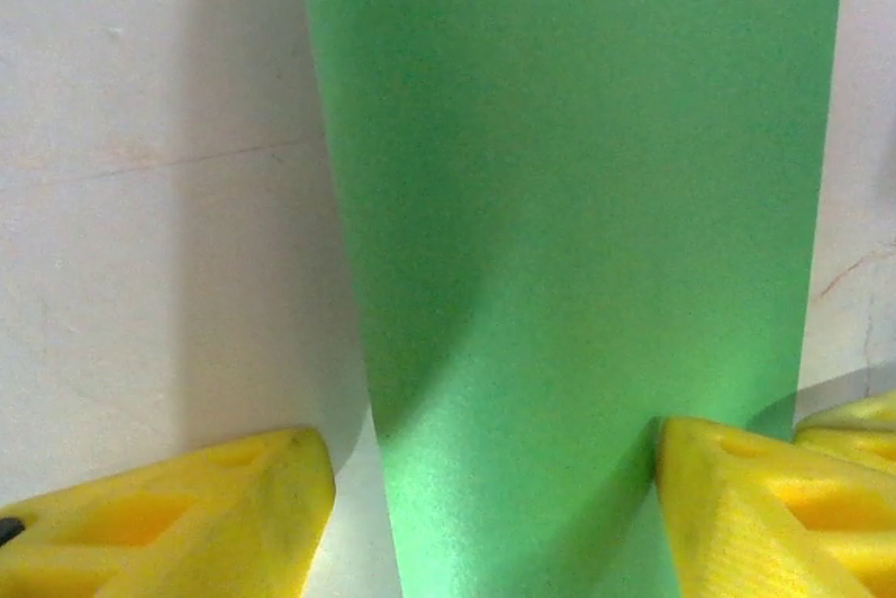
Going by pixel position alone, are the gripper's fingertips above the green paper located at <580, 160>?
no
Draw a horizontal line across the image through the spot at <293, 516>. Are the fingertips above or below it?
above
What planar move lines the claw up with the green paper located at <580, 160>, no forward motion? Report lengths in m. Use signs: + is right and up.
[0.013, 0.043]
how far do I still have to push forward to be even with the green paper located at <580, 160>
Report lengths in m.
0.010
